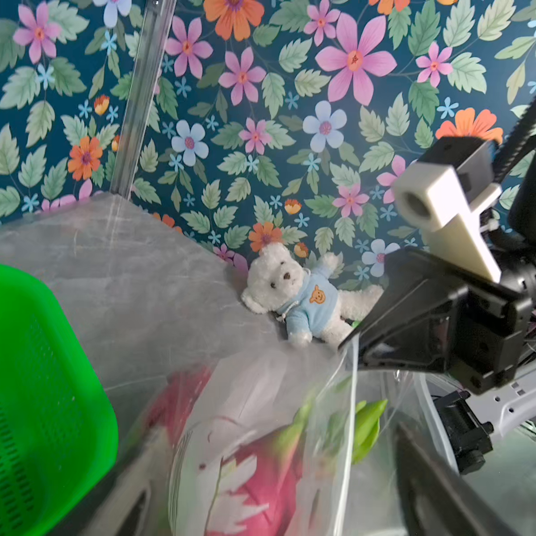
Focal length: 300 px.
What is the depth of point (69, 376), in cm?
27.3
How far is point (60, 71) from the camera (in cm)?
46.5
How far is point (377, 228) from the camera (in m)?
0.682
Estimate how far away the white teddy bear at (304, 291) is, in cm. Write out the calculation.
Actual size ≈ 22.1 cm
Endpoints: (257, 259), (343, 319)
Apparent size = √((343 − 257)² + (319 − 259)²) = 105 px
Distance = focal length × actual size ÷ apparent size = 300 × 22.1 ÷ 105 = 63.1 cm
